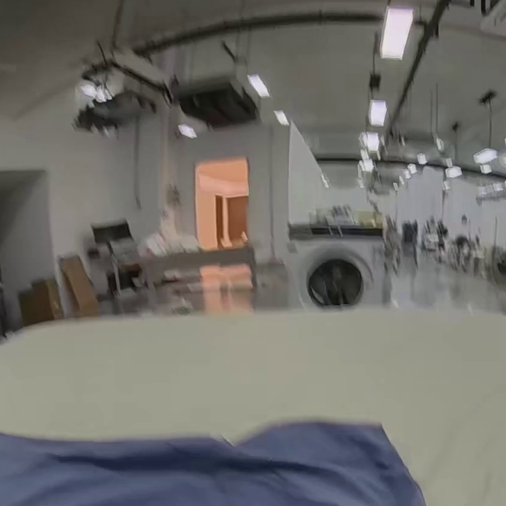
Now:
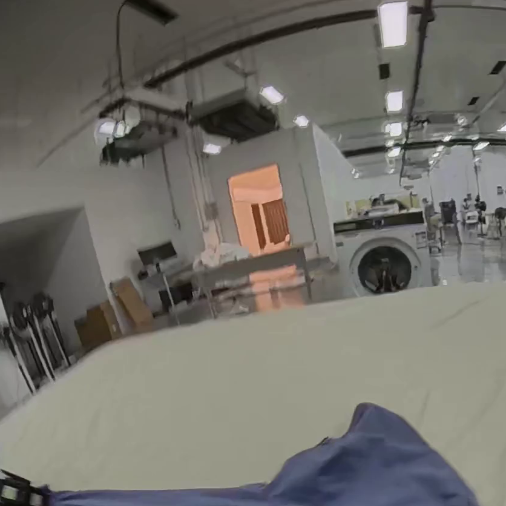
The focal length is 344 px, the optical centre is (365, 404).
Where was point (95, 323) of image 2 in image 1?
[39, 298]
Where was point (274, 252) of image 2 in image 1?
[227, 249]
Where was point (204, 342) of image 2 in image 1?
[122, 339]
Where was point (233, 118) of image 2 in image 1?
[213, 102]
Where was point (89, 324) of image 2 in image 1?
[33, 298]
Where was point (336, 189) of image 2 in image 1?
[302, 193]
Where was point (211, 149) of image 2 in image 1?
[186, 131]
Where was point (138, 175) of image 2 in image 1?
[108, 146]
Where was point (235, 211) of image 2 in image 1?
[197, 200]
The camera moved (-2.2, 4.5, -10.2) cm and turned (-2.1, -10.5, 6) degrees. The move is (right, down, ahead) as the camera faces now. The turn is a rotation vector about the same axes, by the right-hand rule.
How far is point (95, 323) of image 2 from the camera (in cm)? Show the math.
Same point in image 1: (39, 298)
Lens distortion: too large to triangulate
Depth ≈ 435.8 cm
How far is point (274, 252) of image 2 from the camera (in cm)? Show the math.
Same point in image 1: (227, 249)
Lens distortion: too large to triangulate
Depth ≈ 204.8 cm
